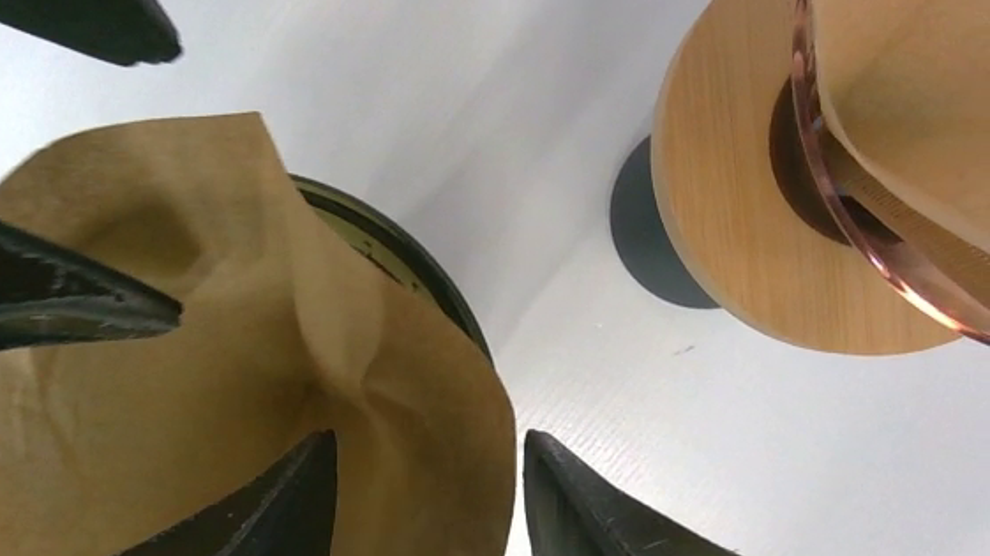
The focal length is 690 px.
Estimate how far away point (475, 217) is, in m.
0.336
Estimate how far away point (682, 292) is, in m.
0.320
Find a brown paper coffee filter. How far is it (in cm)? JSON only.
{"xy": [66, 452], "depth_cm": 14.8}
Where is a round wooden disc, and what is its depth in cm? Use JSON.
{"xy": [800, 285], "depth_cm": 19.5}
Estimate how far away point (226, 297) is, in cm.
15.2
